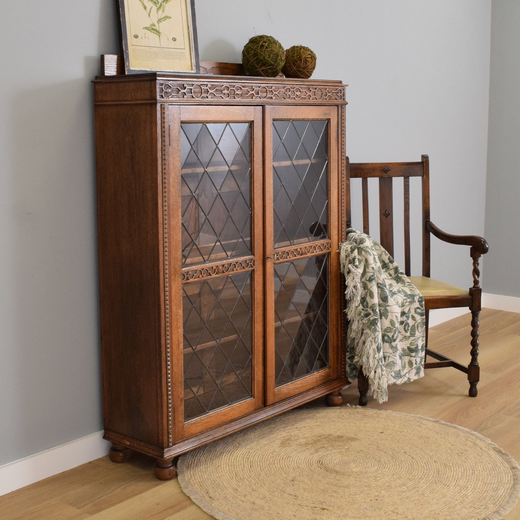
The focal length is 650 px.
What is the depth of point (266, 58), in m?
2.35
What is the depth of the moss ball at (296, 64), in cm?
251.0
